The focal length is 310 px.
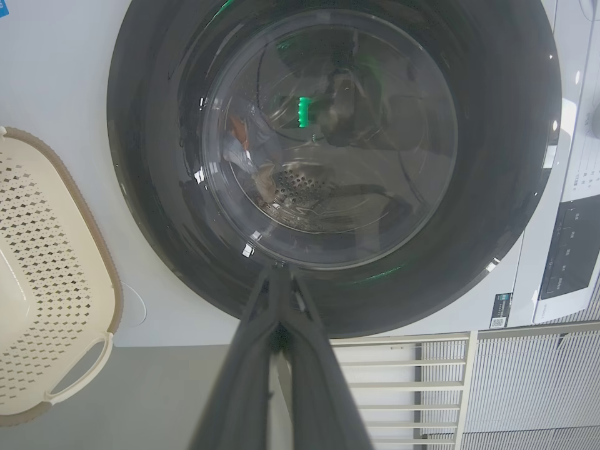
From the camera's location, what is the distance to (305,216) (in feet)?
1.397

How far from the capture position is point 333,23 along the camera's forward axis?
338 mm

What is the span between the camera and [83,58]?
0.356 metres

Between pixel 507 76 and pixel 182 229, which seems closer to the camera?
pixel 507 76

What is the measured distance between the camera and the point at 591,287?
0.443 m

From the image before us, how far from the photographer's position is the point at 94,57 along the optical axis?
13.94 inches

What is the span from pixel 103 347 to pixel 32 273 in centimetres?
17.0

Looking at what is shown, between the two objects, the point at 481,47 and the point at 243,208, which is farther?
the point at 243,208

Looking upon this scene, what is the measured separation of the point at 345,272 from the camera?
1.371ft

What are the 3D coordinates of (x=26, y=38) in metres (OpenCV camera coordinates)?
(-0.331, -0.228, 0.352)

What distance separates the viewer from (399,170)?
0.379 meters

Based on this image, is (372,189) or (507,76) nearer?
(507,76)

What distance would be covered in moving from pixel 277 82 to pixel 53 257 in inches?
15.92

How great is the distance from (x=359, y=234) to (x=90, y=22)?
41.0 centimetres

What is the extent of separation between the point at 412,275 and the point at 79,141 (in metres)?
0.473

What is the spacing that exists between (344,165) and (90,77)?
33.1 centimetres

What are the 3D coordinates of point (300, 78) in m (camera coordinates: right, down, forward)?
(0.001, -0.170, 0.362)

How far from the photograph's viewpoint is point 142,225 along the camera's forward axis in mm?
382

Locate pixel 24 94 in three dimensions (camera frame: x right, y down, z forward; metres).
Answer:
(-0.358, -0.172, 0.379)

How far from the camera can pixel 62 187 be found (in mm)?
391

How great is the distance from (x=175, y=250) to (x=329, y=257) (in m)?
0.208
